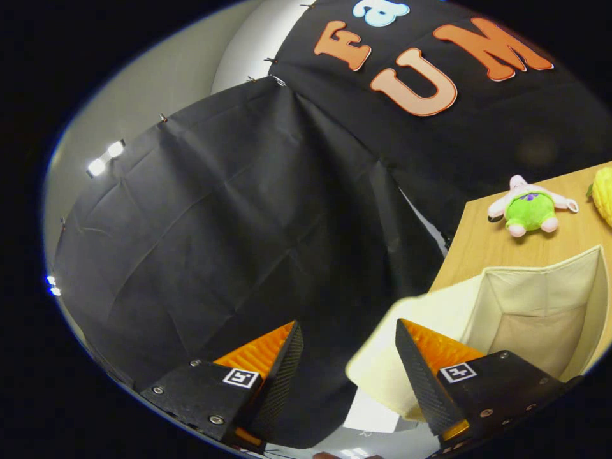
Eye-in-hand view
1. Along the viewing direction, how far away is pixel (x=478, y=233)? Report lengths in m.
Roughly 0.461 m from the viewpoint.
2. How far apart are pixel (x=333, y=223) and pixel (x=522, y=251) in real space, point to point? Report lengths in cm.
That's roughly 66.6 cm.
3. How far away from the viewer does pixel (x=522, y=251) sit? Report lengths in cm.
I'd estimate 28.2 cm.
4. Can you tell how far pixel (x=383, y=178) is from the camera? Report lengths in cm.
88.6 cm.
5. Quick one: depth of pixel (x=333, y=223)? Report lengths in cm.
It's roughly 82.3 cm from the lens.
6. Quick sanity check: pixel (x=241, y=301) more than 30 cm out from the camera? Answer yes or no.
yes
